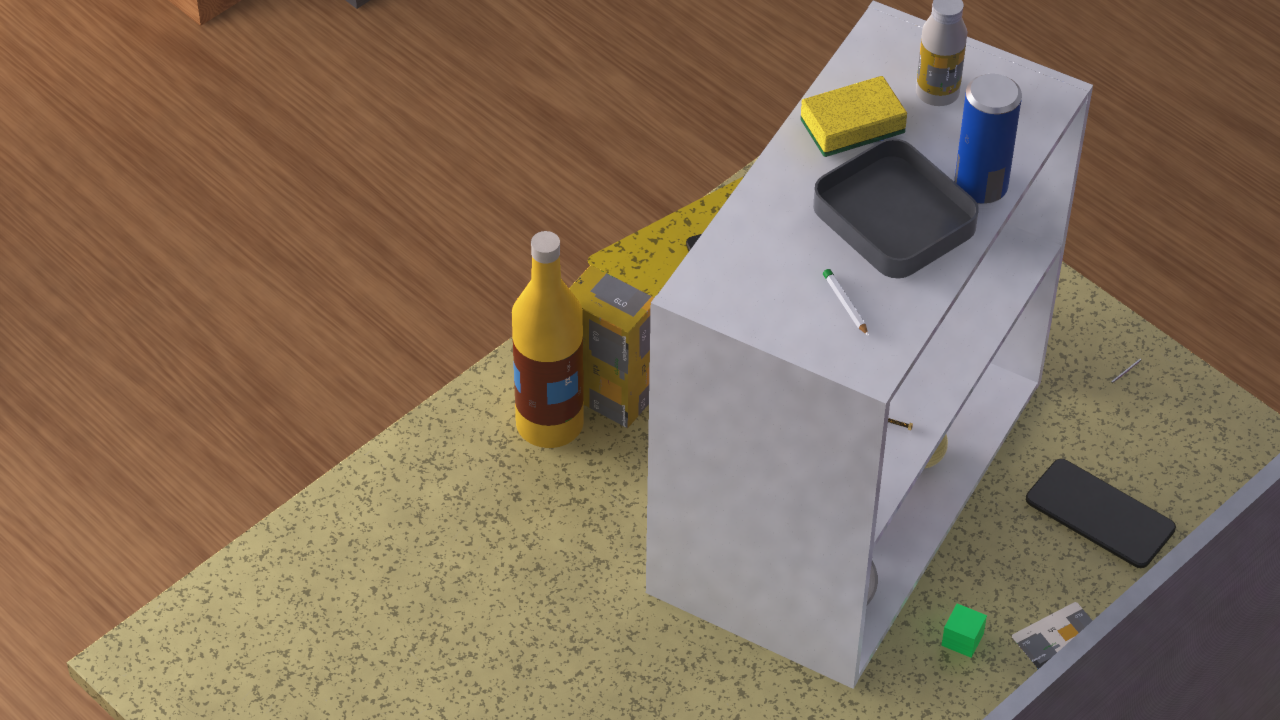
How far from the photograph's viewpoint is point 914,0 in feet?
15.632

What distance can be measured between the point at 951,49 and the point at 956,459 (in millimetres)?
554

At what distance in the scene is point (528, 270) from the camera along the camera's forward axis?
4398 millimetres

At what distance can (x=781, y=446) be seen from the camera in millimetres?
2919

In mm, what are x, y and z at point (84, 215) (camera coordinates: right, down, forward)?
(-819, -213, 4459)

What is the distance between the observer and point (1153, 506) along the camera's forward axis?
10.864 feet

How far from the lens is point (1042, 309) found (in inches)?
130.53

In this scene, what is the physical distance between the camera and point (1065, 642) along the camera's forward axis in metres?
3.195

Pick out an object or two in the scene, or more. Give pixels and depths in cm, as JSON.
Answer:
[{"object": "sponge", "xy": [853, 116], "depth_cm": 298.2}, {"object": "block", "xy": [964, 630], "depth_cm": 316.3}]

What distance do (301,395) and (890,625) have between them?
130.1 centimetres

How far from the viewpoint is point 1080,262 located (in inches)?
173.91

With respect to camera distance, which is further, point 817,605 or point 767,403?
point 817,605

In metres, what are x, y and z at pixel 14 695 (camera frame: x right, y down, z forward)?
(-0.812, 0.436, 3.924)

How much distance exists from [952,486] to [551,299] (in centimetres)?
49.6

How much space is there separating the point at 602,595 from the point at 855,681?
11.35 inches

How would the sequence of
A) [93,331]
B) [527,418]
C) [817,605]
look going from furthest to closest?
[93,331] > [527,418] > [817,605]

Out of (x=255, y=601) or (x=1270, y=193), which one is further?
(x=1270, y=193)

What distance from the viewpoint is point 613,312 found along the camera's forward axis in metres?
3.263
